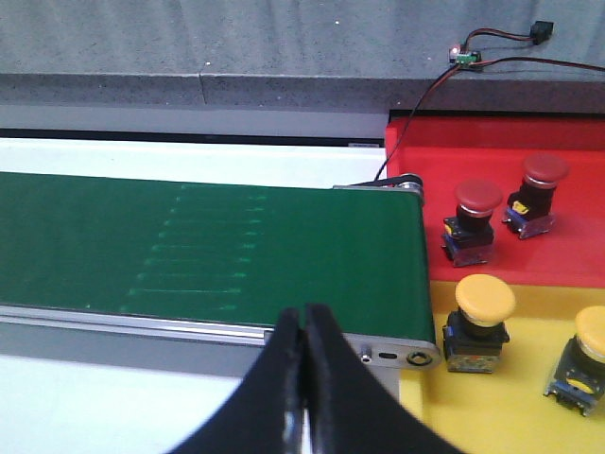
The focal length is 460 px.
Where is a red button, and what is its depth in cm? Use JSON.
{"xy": [479, 196], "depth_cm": 38.6}
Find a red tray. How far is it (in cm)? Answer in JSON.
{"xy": [446, 150], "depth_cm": 57.1}
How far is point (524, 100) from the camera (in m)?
0.516
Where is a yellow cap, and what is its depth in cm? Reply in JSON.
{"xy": [484, 295], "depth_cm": 31.3}
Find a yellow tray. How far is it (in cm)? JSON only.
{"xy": [498, 411], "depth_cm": 33.1}
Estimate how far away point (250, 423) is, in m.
0.068
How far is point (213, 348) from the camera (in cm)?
38.3
